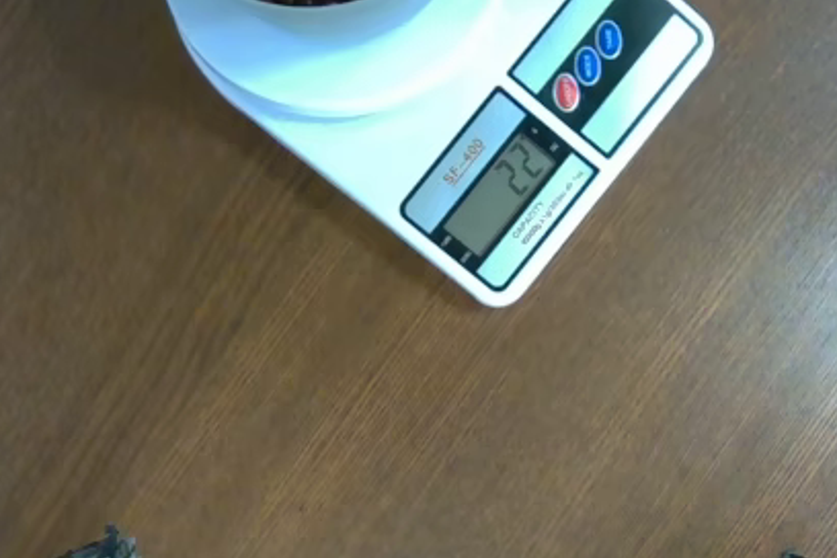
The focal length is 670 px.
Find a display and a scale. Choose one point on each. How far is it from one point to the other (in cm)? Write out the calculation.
Display: at (524, 165), depth ≈ 27.9 cm
Scale: at (468, 95), depth ≈ 27.7 cm
Offset across the image ≈ 3.7 cm
Depth offset = 27.9 - 27.7 = 0.2 cm
Straight-line distance = √(offset across the image² + depth offset²) = √(3.7² + 0.2²) = 3.7 cm
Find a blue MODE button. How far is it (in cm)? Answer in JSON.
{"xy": [610, 31], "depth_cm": 28.0}
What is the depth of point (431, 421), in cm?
29.4
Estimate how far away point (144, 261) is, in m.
0.30
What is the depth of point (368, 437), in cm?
29.5
